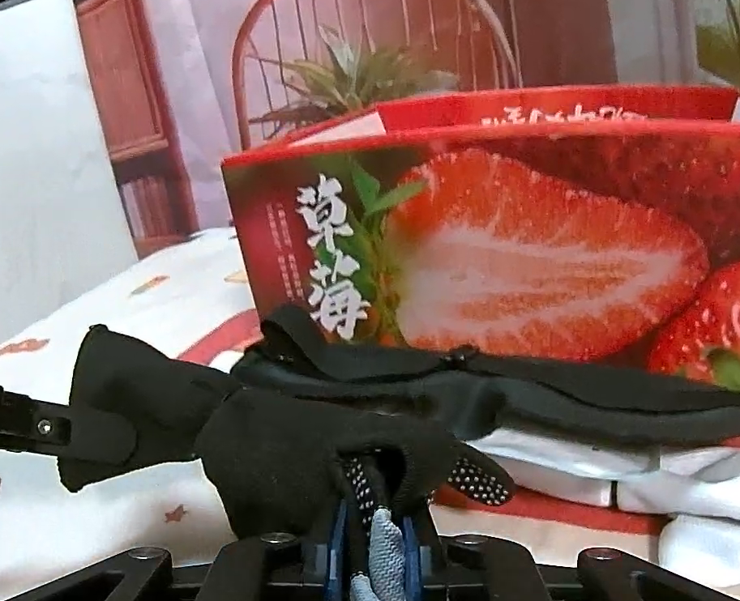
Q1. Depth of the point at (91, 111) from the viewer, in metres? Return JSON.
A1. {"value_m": 1.159}

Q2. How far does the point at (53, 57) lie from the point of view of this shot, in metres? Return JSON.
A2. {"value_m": 1.101}

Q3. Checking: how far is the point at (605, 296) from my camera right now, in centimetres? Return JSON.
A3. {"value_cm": 27.9}

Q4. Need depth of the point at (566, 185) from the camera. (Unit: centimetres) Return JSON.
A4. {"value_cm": 26.6}

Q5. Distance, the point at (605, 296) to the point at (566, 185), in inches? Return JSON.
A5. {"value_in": 2.3}

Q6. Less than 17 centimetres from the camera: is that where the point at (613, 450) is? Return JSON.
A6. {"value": false}

